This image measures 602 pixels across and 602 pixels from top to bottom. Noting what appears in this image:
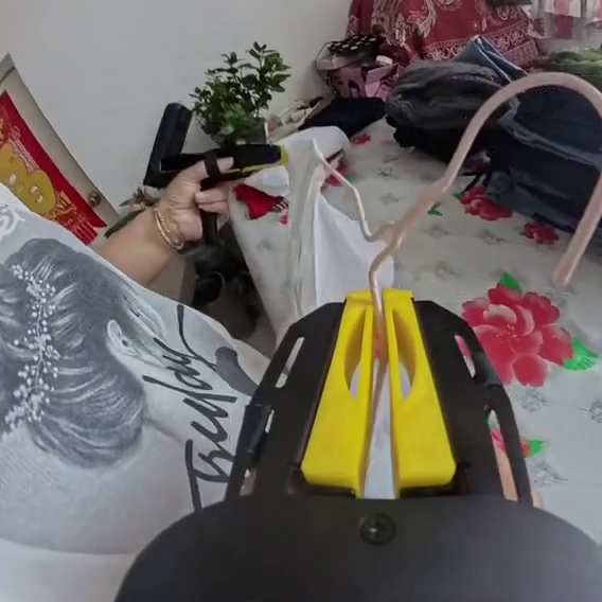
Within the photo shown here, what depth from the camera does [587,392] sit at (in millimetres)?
317

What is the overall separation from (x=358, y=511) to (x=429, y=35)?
1.67 metres

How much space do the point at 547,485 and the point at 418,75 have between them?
104.9 cm

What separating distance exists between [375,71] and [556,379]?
141.4 cm

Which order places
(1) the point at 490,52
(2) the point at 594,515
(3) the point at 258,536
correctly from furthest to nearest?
1. (1) the point at 490,52
2. (2) the point at 594,515
3. (3) the point at 258,536

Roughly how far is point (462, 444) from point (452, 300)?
52.8 cm

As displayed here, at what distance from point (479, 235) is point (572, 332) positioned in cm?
30.0

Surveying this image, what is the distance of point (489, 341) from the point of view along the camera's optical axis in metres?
0.44

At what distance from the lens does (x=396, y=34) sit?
3.370ft

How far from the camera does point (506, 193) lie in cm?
61.3

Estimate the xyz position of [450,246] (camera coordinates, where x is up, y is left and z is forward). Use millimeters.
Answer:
(123, -328, 592)

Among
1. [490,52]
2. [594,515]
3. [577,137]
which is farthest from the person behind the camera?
[490,52]

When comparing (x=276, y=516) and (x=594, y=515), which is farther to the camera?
(x=594, y=515)

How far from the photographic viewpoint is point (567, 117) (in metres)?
0.32

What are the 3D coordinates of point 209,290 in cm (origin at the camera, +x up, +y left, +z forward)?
(5.5, 52.0, 166.2)

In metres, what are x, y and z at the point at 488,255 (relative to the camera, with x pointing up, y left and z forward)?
(0.097, -0.391, 0.539)

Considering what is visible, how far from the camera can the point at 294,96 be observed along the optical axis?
58.11 inches

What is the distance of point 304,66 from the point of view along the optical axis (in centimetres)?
138.2

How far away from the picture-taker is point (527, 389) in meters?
0.37

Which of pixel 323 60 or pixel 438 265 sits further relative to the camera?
pixel 323 60

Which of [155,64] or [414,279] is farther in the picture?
[155,64]

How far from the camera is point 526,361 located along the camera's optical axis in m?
0.39

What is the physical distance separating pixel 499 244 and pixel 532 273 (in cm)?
10.6
